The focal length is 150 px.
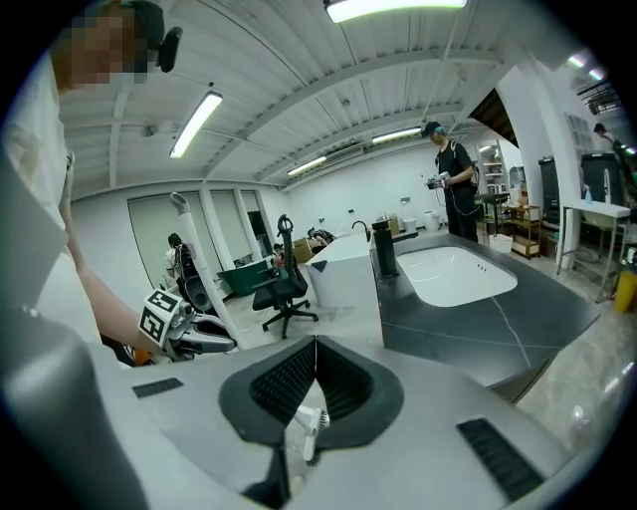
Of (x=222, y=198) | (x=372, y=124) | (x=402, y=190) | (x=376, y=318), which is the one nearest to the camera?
(x=376, y=318)

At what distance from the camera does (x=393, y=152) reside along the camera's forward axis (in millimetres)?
3582

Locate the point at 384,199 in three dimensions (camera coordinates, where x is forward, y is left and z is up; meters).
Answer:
(4.120, -1.942, 1.788)

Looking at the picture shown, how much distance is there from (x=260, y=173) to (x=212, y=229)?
2.052 metres

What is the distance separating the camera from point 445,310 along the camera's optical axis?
25.3cm

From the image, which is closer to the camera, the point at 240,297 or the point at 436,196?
the point at 240,297

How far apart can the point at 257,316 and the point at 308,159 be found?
3.847 meters

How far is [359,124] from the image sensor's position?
99.62 inches

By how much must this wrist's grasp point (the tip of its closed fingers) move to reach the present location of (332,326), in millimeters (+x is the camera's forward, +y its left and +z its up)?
(1301, -139, -598)

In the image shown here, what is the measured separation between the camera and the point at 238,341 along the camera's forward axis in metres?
0.254

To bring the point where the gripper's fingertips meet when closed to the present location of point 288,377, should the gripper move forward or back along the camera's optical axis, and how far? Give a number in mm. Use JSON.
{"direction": "back", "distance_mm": 34}

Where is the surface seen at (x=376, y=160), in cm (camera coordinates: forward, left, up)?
(381.7, -168.1, 290.4)

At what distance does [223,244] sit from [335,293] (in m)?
2.790

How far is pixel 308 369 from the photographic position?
93 millimetres

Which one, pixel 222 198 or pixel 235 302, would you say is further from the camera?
pixel 222 198

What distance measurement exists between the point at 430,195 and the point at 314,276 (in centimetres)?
432.3

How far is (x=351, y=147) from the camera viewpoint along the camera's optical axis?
11.132 feet

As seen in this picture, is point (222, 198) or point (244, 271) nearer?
point (244, 271)

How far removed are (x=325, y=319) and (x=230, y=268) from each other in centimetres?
263.5

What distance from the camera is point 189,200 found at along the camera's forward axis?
2.484m

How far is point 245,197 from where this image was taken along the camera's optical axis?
3.844 metres

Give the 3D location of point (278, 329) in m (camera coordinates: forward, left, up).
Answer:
(1.579, 0.462, -0.779)

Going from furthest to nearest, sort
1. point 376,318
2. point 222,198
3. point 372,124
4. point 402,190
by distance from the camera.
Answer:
point 402,190 > point 222,198 > point 372,124 > point 376,318

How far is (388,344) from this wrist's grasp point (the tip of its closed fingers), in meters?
0.204

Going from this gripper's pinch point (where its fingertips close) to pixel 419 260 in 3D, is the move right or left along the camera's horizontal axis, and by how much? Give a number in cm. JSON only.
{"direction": "right", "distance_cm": 42.3}

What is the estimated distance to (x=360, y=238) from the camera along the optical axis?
7.156ft

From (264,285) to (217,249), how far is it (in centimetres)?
252.8
